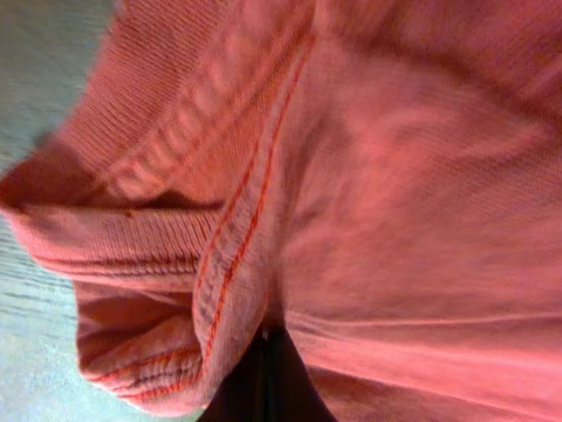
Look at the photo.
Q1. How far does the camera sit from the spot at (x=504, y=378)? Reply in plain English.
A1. Approximately 0.091 meters.

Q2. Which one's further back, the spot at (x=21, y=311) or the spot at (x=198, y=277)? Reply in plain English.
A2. Farther: the spot at (x=21, y=311)

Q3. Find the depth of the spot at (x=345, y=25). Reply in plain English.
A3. Around 0.055 meters.

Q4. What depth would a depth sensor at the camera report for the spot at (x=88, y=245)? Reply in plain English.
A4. About 0.084 meters.

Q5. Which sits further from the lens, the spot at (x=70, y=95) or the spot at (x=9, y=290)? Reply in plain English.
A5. the spot at (x=9, y=290)

